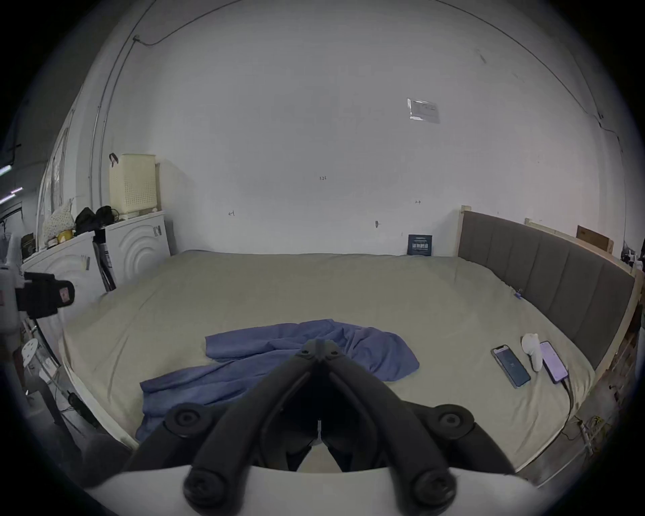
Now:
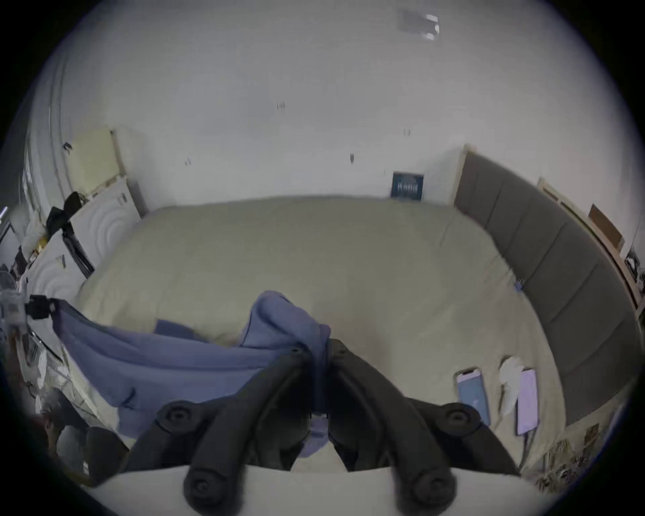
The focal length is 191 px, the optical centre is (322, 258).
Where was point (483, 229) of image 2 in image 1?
[484, 267]
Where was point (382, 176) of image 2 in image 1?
[400, 238]
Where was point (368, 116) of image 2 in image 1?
[388, 189]
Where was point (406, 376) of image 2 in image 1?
[459, 357]
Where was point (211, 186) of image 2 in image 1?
[250, 239]
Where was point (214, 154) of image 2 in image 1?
[258, 210]
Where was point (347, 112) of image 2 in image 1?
[373, 185]
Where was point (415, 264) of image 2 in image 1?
[440, 293]
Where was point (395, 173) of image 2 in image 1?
[410, 236]
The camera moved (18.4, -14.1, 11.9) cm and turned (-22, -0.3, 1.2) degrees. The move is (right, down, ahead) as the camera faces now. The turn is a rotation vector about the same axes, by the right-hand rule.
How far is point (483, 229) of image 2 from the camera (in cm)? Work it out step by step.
Same point in image 1: (484, 267)
Lens distortion: too large to triangulate
Estimated depth ~ 60.9 cm
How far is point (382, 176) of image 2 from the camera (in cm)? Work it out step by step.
Same point in image 1: (400, 238)
Lens distortion: too large to triangulate
Estimated depth ~ 92.4 cm
